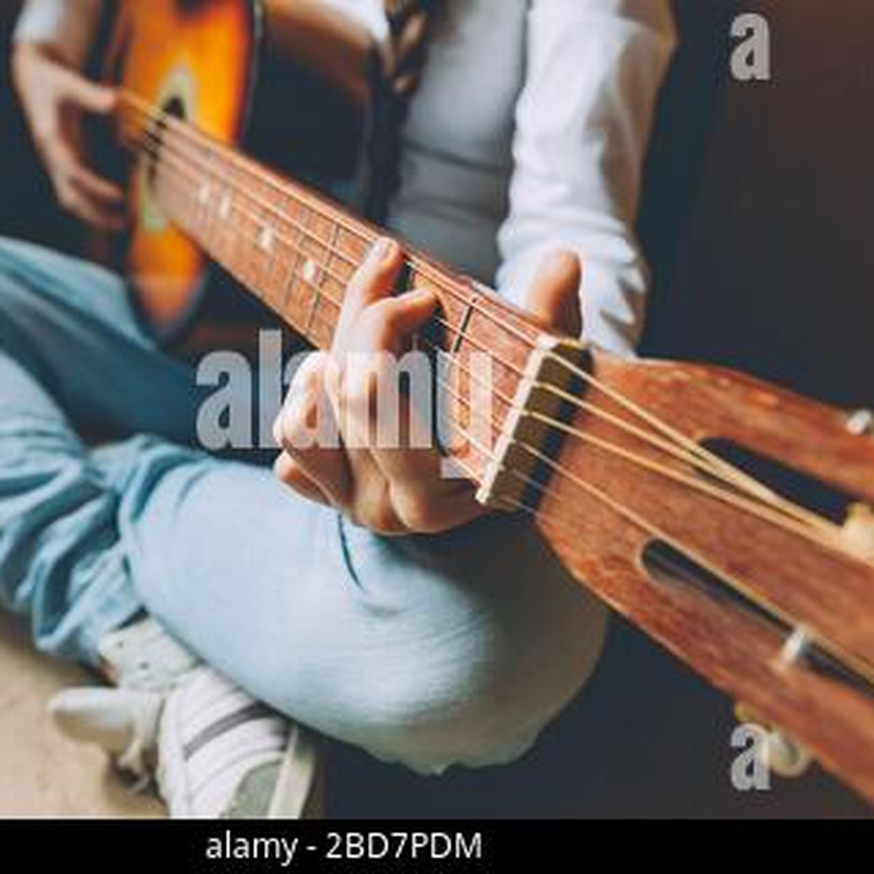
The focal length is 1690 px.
1. Give the depth of the white sneaker at (x=189, y=733) relative to the camera. [centimeters]
Somewhere near 102.9 centimetres.
2. How far is the blue jeans at (x=154, y=498) from me, looking through this camera, in centimeters?
About 109.5 centimetres from the camera.
3. What's the actual width across the white sneaker at (x=189, y=733), in centimeters?
It's about 8.1 centimetres across.
